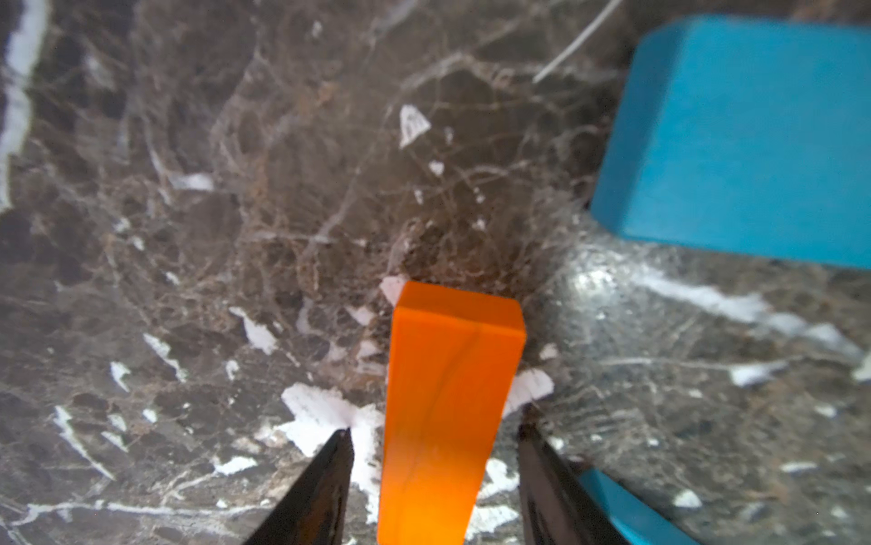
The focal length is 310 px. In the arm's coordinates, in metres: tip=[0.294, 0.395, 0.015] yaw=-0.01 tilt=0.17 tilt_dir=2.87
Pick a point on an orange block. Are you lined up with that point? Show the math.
Orange block: at (455, 413)
Where the gripper would land: (434, 447)
Error right in the image ≈ 0.006 m
Error up in the image ≈ 0.023 m
Image right, in the arm's axes = (cos(yaw), sin(yaw)) = (cos(-0.01), sin(-0.01)) = (1.000, -0.010)
Image up, in the arm's axes = (-sin(yaw), cos(yaw)) = (0.010, 1.000)
Move = error right × image right + error up × image up = 0.006 × (1.000, -0.010) + 0.023 × (0.010, 1.000) = (0.006, 0.023) m
New position = tip + move = (0.294, 0.395) + (0.006, 0.023) = (0.300, 0.418) m
Distance to move = √(0.006² + 0.023²) = 0.024 m
Lined up (within 0.02 m)? 0.024 ≥ 0.02, so no
